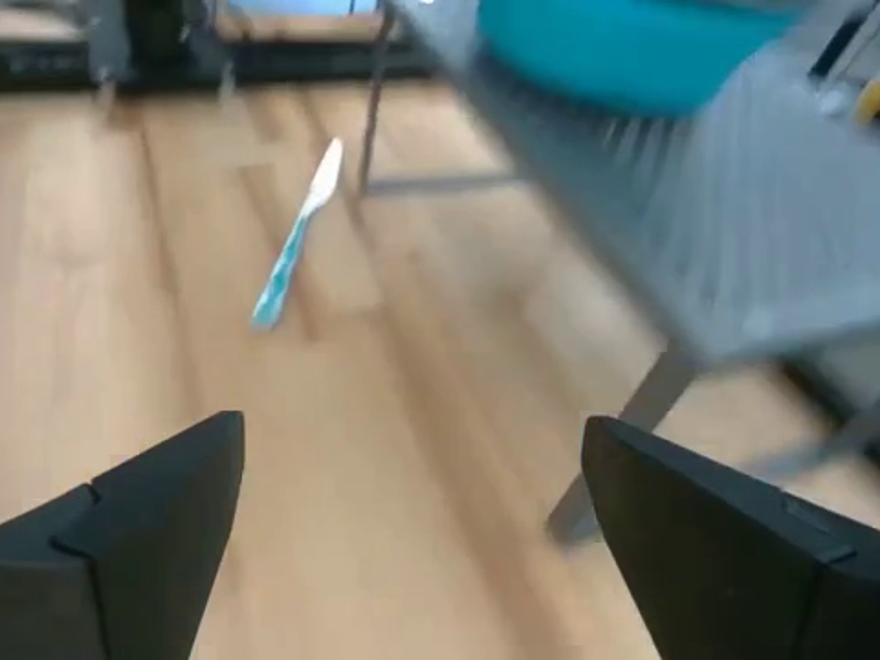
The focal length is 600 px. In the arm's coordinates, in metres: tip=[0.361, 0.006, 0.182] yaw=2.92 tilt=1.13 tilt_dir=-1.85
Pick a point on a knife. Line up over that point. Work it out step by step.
Knife: at (288, 257)
Going straight down, the gripper lands: below the picture
Error right in the picture ~ -0.048 m
Error up in the picture ~ 0.266 m
Picture right, in the arm's axes = (cos(yaw), sin(yaw)) = (cos(2.92), sin(2.92)) = (-0.976, 0.220)
Picture up, in the arm's axes = (-sin(yaw), cos(yaw)) = (-0.220, -0.976)
Move = error right * picture right + error up * picture up = -0.048 * (-0.976, 0.220) + 0.266 * (-0.220, -0.976) = (-0.012, -0.270) m
New position = tip + move = (0.361, 0.006) + (-0.012, -0.270) = (0.349, -0.264) m
Distance to move = sqrt((-0.012)**2 + (-0.270)**2) = 0.270 m
Lined up already (within 0.02 m)? 0.270 >= 0.02, so no
